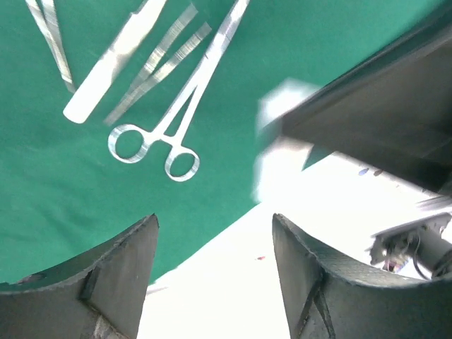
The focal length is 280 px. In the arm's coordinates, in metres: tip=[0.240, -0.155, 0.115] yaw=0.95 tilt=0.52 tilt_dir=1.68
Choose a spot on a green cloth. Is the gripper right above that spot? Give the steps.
Green cloth: pixel (69, 197)
Where the gripper would land: (171, 146)
Gap right in the image ~ -0.084 m
Gap up in the image ~ -0.029 m
Image right, in the arm's axes = (cos(yaw), sin(yaw)) = (cos(0.95), sin(0.95)) = (0.582, 0.813)
Image up, in the arm's axes = (-sin(yaw), cos(yaw)) = (-0.813, 0.582)
Move = gap right * image right + gap up * image up = -0.084 * (0.582, 0.813) + (-0.029) * (-0.813, 0.582) = (-0.025, -0.085) m
New position = tip + move = (0.240, -0.155) + (-0.025, -0.085) = (0.215, -0.240) m
Distance to move = sqrt((-0.025)**2 + (-0.085)**2) = 0.089 m
Lined up (within 0.02 m)? 0.089 >= 0.02, so no
